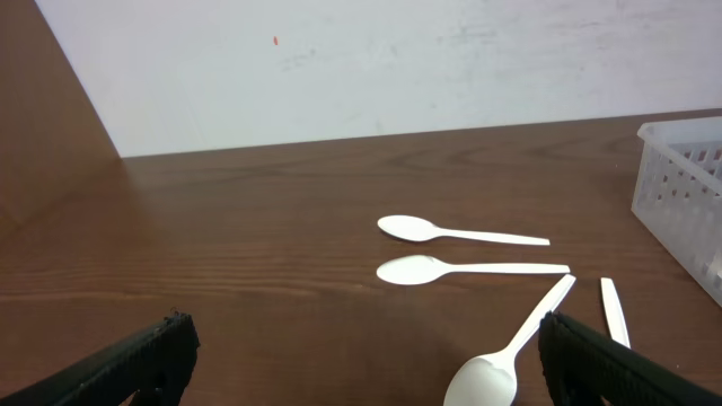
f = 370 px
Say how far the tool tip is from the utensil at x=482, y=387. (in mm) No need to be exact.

Straight-line range from the fingertips to the utensil at x=482, y=387: 186 mm.

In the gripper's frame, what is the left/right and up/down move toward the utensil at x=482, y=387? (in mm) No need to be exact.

In the gripper frame, pointing the fingers straight at the utensil at x=482, y=387 calls for a shift of 79 mm to the right and 142 mm down.

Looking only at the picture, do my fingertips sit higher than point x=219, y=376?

Yes.

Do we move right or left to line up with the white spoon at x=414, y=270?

Aligning the TCP with the white spoon at x=414, y=270 requires a shift to the right.

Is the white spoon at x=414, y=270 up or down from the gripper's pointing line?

For pointing at the white spoon at x=414, y=270, the required vertical shift in the gripper's own frame is down.

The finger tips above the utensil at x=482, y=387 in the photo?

Yes.

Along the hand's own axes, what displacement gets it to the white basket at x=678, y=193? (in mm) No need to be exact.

The TCP reaches the white basket at x=678, y=193 after a tool-frame translation of 257 mm to the right, 50 mm down and 199 mm forward.

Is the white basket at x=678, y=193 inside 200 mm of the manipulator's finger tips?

No

